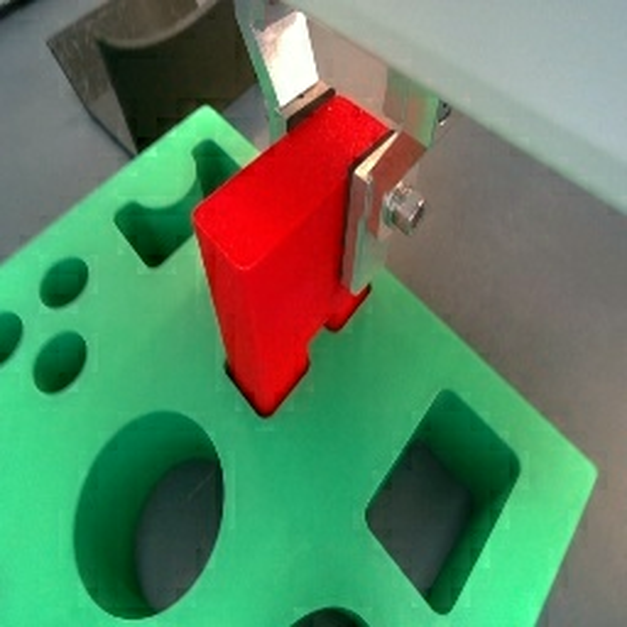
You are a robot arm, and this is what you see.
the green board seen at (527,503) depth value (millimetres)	131
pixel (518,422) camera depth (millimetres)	143
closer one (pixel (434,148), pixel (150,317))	pixel (150,317)
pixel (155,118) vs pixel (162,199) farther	pixel (155,118)
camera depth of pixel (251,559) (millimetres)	125
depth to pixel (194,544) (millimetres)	171
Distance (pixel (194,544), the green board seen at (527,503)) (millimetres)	136
